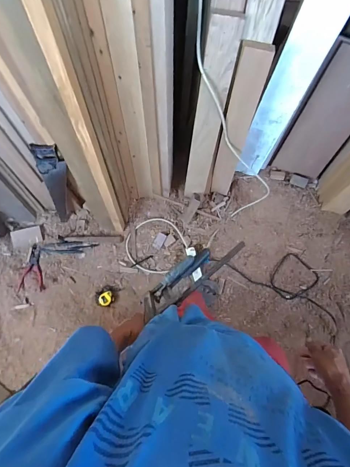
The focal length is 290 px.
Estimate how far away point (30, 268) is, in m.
1.321
